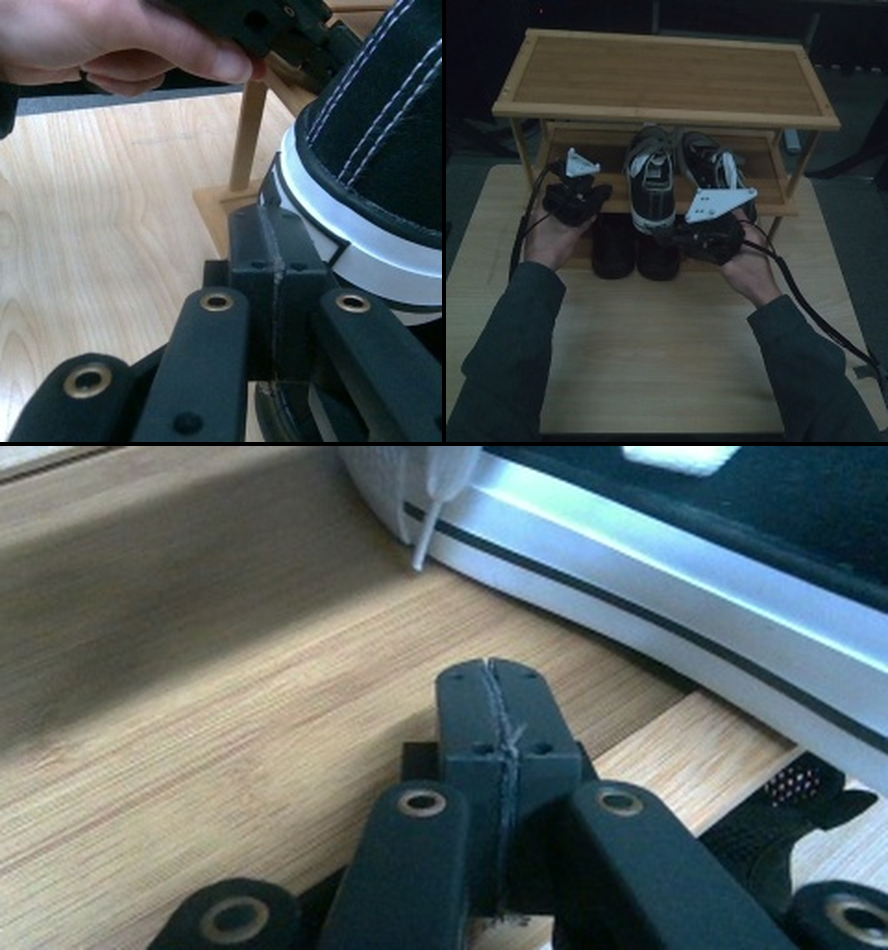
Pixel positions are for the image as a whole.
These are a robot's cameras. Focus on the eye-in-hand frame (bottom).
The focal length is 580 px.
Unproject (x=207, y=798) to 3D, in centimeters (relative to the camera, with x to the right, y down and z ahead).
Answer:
(-4.5, 1.9, 10.9)

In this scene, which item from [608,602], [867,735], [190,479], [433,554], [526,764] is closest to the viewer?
[526,764]

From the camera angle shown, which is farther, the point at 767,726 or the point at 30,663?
the point at 30,663

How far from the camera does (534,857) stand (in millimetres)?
78

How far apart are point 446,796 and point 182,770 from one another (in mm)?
67

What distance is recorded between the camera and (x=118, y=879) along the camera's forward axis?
0.10 meters

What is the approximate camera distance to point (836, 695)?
9.8 cm

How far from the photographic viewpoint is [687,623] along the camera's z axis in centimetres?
10.9

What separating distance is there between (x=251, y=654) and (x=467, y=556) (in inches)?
2.21

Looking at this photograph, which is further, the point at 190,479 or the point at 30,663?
the point at 190,479

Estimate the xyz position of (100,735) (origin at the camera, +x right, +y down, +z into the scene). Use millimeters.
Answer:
(-72, 8, 119)

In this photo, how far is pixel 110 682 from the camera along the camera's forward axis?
12.8cm

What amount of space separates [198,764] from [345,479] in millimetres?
104

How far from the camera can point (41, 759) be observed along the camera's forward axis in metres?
0.12

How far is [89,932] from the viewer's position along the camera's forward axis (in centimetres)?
9.4

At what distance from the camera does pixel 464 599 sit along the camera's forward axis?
5.56 inches

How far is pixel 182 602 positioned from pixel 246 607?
17 mm
